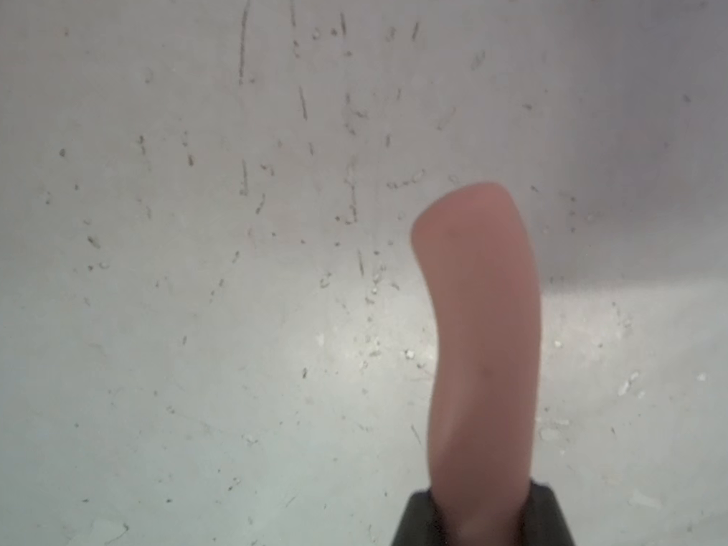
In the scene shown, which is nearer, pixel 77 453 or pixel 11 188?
pixel 11 188

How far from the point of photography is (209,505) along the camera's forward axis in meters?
0.194

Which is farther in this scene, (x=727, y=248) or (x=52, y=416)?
(x=52, y=416)

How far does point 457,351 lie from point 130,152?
10.8 cm

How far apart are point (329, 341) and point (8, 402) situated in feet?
0.406

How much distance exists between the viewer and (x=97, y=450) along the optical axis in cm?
20.0

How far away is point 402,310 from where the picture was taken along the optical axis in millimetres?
140

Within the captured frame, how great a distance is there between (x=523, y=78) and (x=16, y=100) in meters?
0.137

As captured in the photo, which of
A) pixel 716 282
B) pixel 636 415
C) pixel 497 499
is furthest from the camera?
pixel 636 415

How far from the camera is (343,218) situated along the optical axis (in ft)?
0.443

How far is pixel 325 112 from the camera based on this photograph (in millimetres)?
126

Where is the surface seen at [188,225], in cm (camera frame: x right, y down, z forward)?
(-4.7, -1.3, 15.2)

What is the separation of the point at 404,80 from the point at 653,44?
0.058m

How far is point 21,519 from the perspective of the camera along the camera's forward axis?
22.9 cm

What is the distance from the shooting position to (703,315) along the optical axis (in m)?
0.111

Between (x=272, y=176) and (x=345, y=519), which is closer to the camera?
(x=272, y=176)

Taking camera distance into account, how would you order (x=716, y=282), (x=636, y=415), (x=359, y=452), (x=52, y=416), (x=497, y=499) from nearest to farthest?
(x=497, y=499) < (x=716, y=282) < (x=636, y=415) < (x=359, y=452) < (x=52, y=416)

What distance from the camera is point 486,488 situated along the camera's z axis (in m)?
0.085

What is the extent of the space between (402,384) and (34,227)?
0.117m

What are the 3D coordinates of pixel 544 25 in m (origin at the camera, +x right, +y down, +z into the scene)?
(0.041, -0.053, 0.101)

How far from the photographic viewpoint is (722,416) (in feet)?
0.391

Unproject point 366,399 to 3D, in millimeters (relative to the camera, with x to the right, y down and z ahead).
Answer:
(2, 36, 155)

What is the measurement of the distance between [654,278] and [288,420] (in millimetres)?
119
